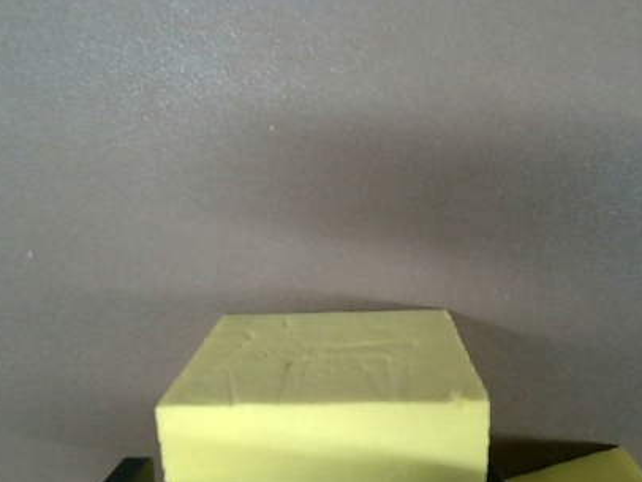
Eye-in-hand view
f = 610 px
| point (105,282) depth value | 178 mm |
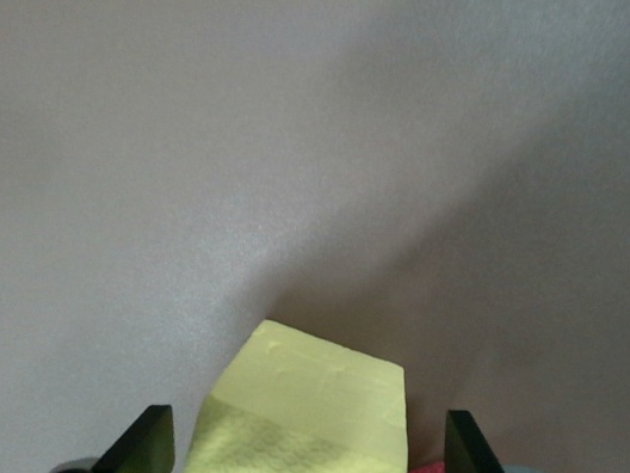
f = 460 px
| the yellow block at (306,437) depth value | 123 mm |
